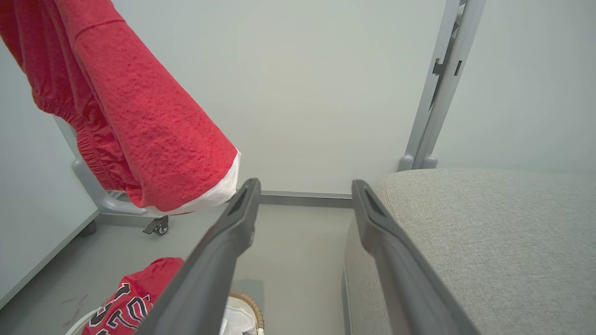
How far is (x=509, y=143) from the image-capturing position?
24.89 inches

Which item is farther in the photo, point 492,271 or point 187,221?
point 187,221

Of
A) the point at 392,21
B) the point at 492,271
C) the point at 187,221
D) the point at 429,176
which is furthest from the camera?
the point at 187,221

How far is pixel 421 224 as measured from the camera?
0.988ft

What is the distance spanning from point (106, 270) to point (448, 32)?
106.1 cm

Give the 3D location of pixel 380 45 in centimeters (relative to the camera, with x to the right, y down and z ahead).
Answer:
(19.6, -28.7, 53.5)

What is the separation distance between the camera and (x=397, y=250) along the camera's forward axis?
7.0 centimetres

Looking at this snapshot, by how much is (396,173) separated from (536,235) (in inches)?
8.23

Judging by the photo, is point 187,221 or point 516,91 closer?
point 516,91

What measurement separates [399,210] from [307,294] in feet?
1.163

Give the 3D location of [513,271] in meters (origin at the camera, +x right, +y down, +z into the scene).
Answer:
(0.220, 0.107, 0.221)

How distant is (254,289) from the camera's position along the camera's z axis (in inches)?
22.38

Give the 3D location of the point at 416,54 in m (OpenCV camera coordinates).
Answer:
(0.287, -0.271, 0.541)

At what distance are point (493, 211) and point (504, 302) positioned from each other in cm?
13.5

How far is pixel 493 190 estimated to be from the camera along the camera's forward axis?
0.333m

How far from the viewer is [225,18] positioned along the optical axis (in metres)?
0.520

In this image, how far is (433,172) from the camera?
1.319 ft

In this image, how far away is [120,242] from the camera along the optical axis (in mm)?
684

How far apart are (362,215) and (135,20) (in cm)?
71.0

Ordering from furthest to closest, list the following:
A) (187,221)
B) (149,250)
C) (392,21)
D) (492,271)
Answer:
(187,221) > (149,250) > (392,21) > (492,271)

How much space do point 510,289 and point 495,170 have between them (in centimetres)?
26.7

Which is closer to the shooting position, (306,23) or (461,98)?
(306,23)

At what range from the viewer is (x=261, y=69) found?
1.895 feet
